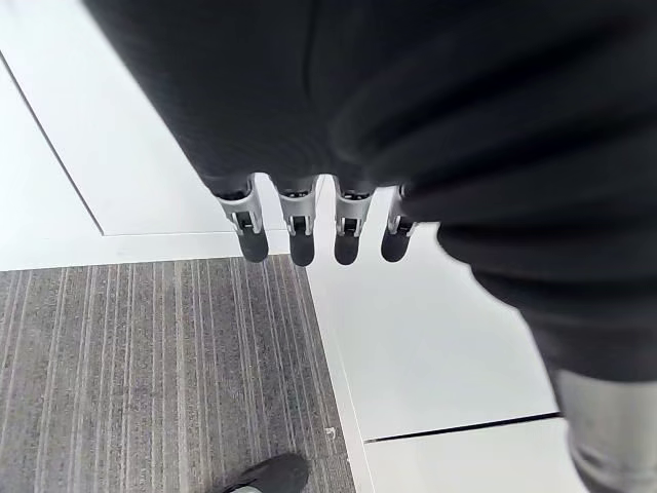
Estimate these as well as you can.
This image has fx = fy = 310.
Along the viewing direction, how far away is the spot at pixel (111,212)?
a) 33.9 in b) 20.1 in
b
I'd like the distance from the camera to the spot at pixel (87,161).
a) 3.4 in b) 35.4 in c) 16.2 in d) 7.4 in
c
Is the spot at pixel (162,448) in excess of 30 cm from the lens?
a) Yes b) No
a
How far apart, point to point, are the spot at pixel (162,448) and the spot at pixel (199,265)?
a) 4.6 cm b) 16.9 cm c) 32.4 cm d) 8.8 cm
c
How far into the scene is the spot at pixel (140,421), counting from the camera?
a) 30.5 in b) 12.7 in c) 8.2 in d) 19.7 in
d
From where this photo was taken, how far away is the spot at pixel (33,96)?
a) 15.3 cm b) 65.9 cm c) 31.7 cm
c
